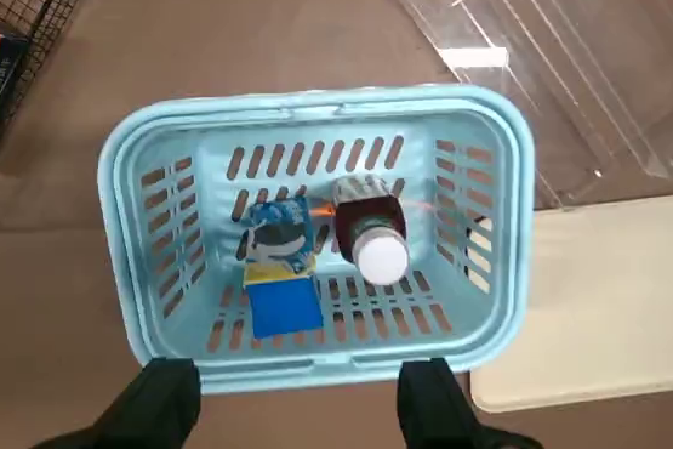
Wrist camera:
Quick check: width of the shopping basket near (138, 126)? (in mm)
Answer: About 321 millimeters.
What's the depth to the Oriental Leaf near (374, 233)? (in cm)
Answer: 34.0 centimeters from the camera.
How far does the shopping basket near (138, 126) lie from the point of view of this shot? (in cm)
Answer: Roughly 32.7 centimeters.
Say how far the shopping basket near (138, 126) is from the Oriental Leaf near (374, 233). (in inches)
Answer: It comes to 7.2 inches.
